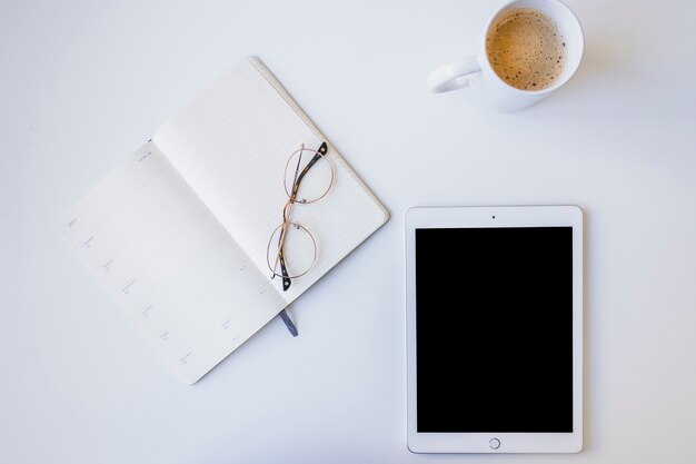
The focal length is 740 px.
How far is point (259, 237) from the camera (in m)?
0.72
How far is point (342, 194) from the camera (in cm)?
72.0
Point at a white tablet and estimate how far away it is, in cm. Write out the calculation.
Position in the image: (495, 328)
Endpoints: (495, 208), (495, 451)
Size in the image = 451 - 208 = 243 px
Actual size ~ 23.6 cm
Distance = focal length * actual size / size in the image = 740 * 23.6 / 243 = 71.9 cm
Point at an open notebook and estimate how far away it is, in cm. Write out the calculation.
Position in the image: (214, 220)
Endpoints: (133, 318), (300, 109)
Size in the image = sqrt((300 - 133)**2 + (318 - 109)**2) = 268 px
Actual size ~ 26.4 cm
Distance = focal length * actual size / size in the image = 740 * 26.4 / 268 = 72.9 cm
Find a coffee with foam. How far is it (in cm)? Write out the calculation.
Position in the image: (526, 49)
Endpoints: (503, 15), (552, 85)
Size in the image = sqrt((552 - 503)**2 + (85 - 15)**2) = 85 px
Actual size ~ 7.7 cm
Distance = focal length * actual size / size in the image = 740 * 7.7 / 85 = 67.0 cm
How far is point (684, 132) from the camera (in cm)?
72.1
